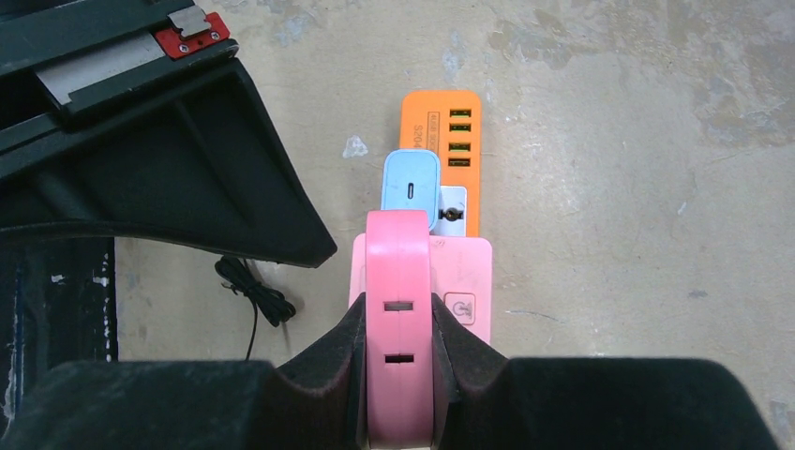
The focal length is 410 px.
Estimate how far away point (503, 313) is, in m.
0.250
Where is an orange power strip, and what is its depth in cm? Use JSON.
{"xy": [440, 116], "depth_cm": 23.5}
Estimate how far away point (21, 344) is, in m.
0.267
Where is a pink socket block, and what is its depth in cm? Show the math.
Location: (398, 358)
Endpoints: (366, 330), (430, 327)
Apparent size = sqrt((430 - 366)**2 + (330 - 327)**2) = 64 px
Real size ~ 1.6 cm
Distance = focal length * real size / apparent size = 410 * 1.6 / 64 = 10.2 cm
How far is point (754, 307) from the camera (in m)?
0.238
